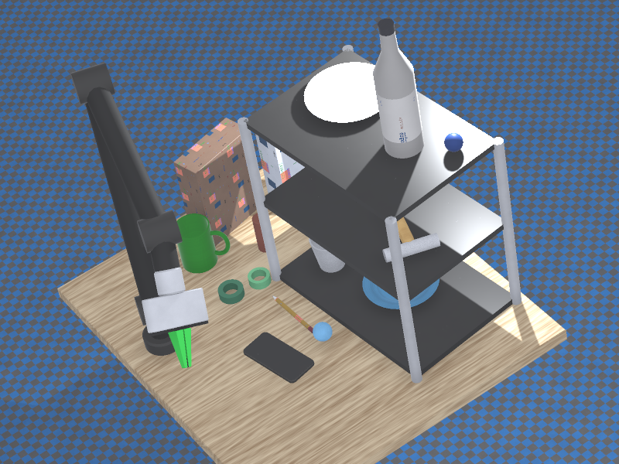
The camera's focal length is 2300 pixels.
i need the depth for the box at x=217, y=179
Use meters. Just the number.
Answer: 4.82
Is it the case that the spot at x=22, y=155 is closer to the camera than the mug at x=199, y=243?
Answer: Nope
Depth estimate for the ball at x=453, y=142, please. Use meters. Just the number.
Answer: 4.34
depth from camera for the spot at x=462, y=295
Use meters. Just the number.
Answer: 4.69
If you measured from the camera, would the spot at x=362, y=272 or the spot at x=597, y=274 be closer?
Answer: spot at x=362, y=272
